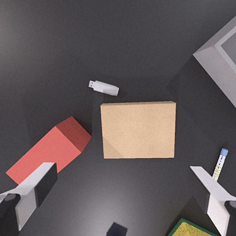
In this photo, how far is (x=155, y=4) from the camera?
184 millimetres

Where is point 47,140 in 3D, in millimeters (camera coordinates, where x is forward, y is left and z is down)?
(171, 75, 24)

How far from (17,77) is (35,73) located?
0.083 ft

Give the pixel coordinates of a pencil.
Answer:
(220, 163)

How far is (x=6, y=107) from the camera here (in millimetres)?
220

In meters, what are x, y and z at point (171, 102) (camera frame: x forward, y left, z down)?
(0.192, -0.064, -0.018)

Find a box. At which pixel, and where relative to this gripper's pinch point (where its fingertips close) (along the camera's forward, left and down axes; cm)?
(138,129), offset (7.6, -2.3, -2.6)

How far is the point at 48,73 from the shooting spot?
20.7cm

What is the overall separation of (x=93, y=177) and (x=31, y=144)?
0.101m

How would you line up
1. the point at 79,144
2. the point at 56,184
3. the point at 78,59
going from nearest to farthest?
the point at 79,144 → the point at 78,59 → the point at 56,184

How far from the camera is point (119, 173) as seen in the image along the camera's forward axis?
232mm

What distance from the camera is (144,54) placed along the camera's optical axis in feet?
0.643

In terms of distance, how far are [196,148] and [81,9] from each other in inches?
8.94

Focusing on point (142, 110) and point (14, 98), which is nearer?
point (142, 110)

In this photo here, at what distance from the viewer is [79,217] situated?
0.253 metres

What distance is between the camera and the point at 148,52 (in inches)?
7.69

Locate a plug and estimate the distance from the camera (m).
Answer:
(104,87), 0.199 m

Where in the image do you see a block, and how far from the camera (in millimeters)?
(52, 149), 173 millimeters

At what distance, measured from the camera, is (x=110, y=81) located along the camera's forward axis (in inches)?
8.07

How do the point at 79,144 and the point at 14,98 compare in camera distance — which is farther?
the point at 14,98

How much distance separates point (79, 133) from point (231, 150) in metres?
0.202
